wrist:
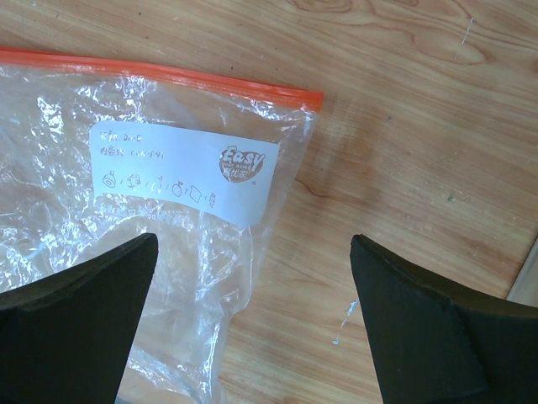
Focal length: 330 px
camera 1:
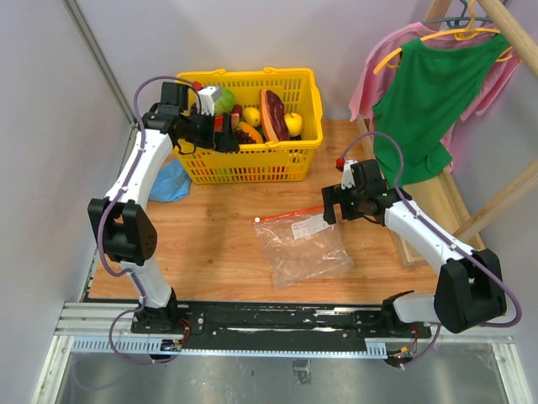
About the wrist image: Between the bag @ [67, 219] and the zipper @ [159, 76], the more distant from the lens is the bag.
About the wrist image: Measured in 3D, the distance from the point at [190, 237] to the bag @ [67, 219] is 0.106 m.
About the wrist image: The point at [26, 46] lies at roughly 0.231 m from the camera.
